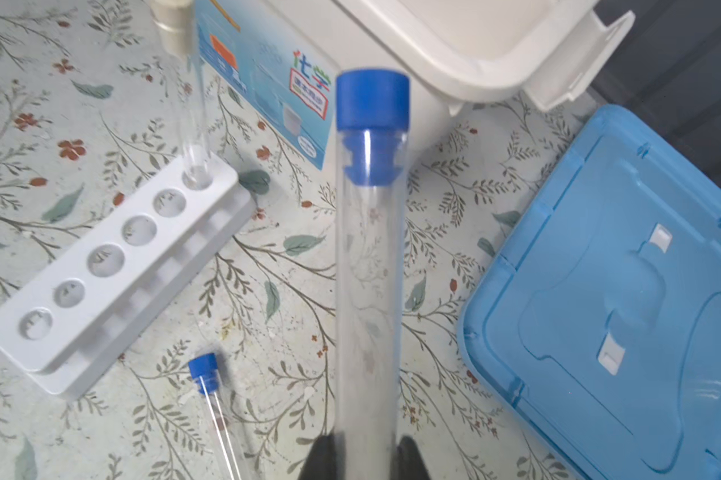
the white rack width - 6.0 cm.
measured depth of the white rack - 19.2 cm.
